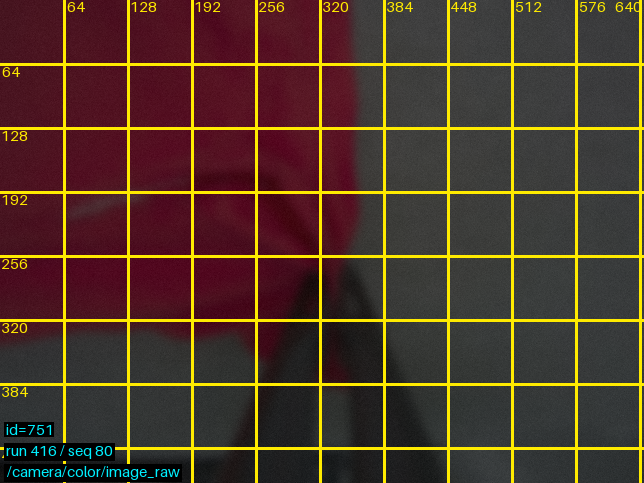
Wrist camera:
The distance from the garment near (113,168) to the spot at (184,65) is 4.5 centimetres.
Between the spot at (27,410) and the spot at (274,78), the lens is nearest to the spot at (274,78).
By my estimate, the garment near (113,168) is 11.8 centimetres from the camera.
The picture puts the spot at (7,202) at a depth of 11.9 centimetres.
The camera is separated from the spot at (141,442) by 13.4 centimetres.
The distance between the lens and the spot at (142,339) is 13.0 centimetres.
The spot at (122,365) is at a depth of 13.1 centimetres.
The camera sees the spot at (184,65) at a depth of 11.4 centimetres.
